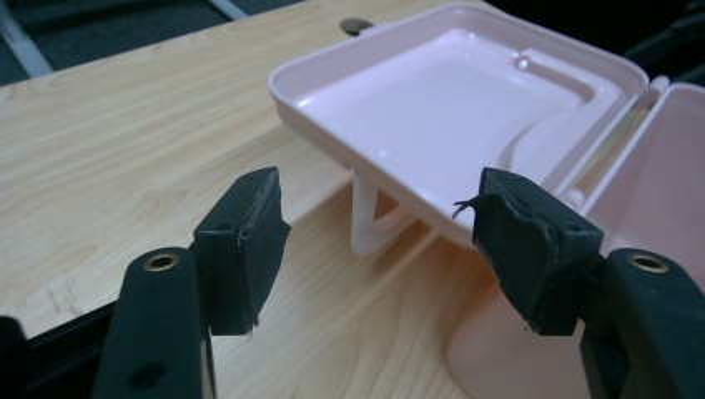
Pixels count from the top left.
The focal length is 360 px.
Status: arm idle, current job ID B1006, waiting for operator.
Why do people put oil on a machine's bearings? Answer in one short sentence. Oil reduces friction and wear between the moving parts.
What's the distance between the lid at (449, 100) and the spot at pixel (489, 25)? Reply in plain English. 9.5 centimetres or so.
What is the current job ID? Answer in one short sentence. The current job ID is B1006.
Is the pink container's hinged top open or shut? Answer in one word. Open
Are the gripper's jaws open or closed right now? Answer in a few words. The jaws are open.
Which object, the lid at (449, 100) or the spot at pixel (456, 34), has more distance to the camera? Reply in plain English. the spot at pixel (456, 34)
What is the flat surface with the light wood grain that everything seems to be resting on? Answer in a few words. A wooden table top
